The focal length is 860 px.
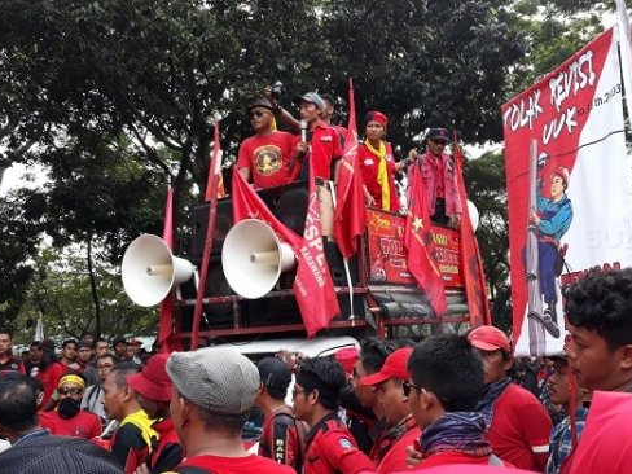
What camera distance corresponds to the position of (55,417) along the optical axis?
19.9 ft

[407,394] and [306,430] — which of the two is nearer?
[407,394]

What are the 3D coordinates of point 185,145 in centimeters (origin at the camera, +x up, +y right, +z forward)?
(154, -219, 1456)

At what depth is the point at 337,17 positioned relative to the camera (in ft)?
47.0

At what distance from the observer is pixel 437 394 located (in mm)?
2677

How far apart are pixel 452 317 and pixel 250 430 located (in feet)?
10.8

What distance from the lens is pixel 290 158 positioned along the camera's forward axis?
26.6ft

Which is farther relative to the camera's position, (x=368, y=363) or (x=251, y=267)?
(x=251, y=267)

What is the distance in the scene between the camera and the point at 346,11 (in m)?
14.4

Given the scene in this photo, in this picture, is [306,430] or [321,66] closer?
[306,430]

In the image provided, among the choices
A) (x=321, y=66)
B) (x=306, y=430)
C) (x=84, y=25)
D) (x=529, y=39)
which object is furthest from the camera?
(x=529, y=39)

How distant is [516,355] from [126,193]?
38.9 ft

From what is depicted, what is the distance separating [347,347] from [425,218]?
225 centimetres

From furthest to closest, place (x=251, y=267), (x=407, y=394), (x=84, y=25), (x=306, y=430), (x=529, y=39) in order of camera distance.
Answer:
1. (x=529, y=39)
2. (x=84, y=25)
3. (x=251, y=267)
4. (x=306, y=430)
5. (x=407, y=394)

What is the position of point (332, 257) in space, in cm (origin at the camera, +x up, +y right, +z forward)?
(-17, 14, 734)

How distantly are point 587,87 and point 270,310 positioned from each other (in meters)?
4.21

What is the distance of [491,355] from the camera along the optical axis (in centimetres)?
384

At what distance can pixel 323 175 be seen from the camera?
789 cm

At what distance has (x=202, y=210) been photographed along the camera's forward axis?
8.11 metres

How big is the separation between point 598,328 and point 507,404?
1.31 metres

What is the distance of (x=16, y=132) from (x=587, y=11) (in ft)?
33.8

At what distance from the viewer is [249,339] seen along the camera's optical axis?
7.35 meters

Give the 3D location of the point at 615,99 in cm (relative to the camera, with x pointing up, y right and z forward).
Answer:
(57, 124, 352)
